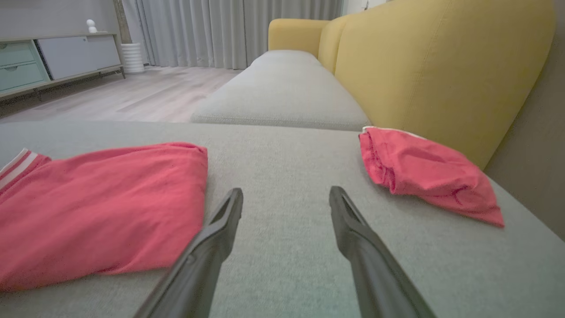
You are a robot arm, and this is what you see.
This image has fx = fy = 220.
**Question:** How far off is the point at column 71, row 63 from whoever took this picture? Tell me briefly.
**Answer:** About 188.8 centimetres from the camera.

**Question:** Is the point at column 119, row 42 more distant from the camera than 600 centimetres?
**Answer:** No.

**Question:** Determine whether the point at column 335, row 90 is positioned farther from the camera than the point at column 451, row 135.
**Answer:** Yes.

